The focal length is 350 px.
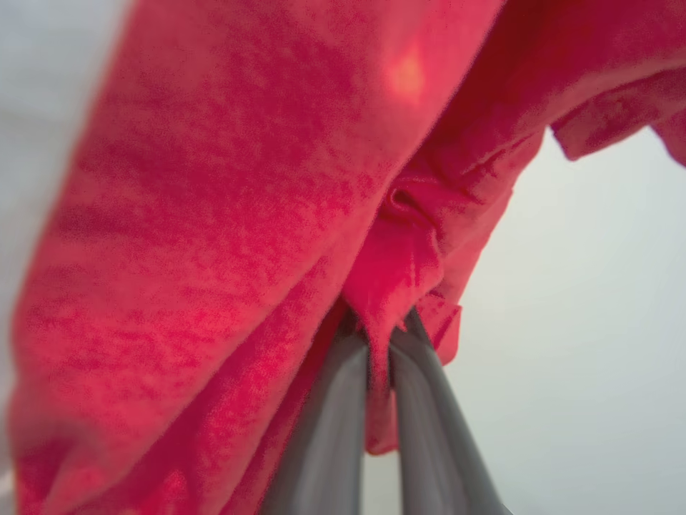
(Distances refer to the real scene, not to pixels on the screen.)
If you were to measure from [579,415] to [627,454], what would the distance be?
0.078 meters

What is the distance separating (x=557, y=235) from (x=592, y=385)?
0.731ft

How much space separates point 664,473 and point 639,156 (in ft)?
1.418

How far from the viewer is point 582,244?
1.475ft

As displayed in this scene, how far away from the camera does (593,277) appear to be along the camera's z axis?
1.473 ft

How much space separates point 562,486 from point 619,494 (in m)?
0.078

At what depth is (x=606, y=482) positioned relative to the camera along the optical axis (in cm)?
48.3

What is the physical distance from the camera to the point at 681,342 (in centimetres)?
40.1

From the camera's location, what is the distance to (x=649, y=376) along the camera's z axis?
0.428 metres

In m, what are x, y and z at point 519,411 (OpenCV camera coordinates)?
(0.286, 0.251, 0.546)

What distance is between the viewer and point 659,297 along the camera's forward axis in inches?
16.00

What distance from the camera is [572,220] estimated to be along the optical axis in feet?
1.478

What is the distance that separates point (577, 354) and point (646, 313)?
4.12 inches

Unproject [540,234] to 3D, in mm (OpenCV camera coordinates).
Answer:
(281, -31, 478)

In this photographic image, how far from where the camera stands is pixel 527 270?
49.8 cm

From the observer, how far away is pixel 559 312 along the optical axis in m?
0.483

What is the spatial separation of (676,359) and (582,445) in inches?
7.45

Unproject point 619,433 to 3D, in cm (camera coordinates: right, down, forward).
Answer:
(39.5, 25.1, 46.2)
